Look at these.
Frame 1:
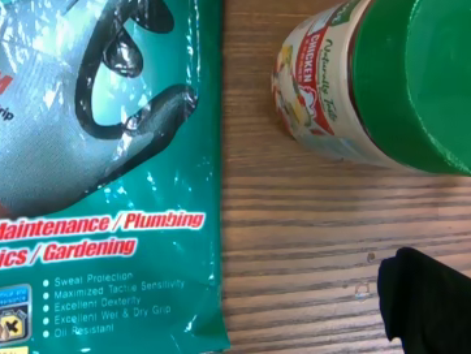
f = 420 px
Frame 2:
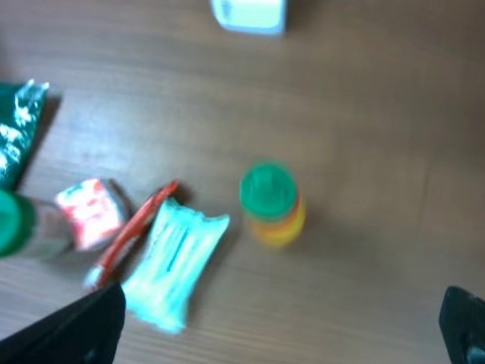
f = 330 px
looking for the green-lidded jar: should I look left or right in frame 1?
right

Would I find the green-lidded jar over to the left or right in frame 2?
left

